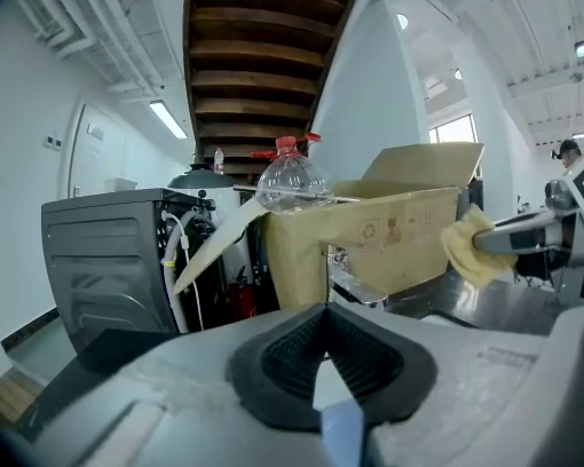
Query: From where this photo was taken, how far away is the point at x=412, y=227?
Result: 344mm.
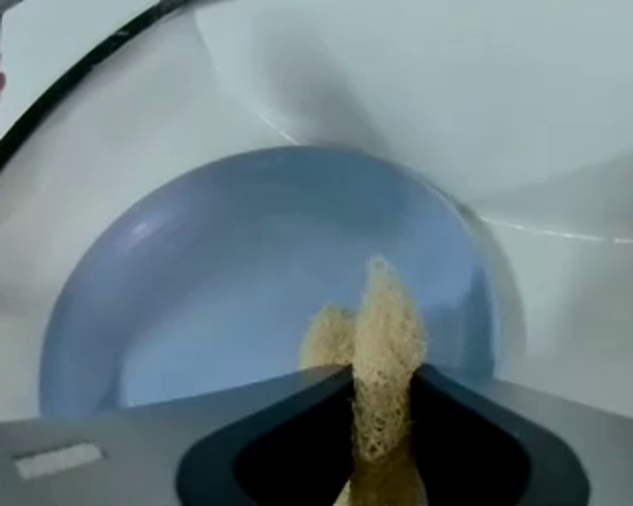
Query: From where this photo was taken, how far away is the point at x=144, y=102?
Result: 239mm.
